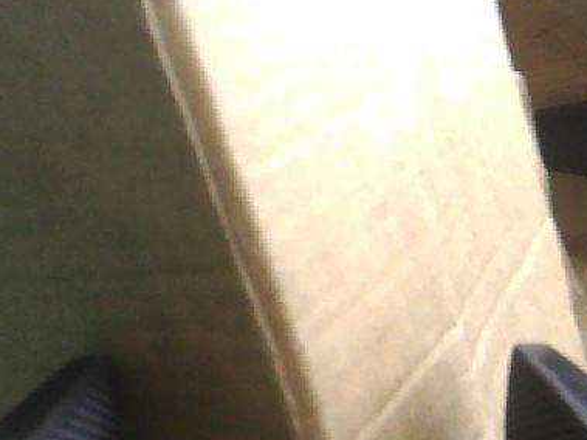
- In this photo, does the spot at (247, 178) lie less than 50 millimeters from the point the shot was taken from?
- no
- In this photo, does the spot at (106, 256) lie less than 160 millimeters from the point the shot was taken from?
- yes
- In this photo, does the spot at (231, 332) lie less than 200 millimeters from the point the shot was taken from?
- yes
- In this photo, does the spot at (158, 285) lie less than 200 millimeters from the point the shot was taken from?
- yes
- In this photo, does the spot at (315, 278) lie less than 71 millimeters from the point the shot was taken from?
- no
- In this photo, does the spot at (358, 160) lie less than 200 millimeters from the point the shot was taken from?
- yes
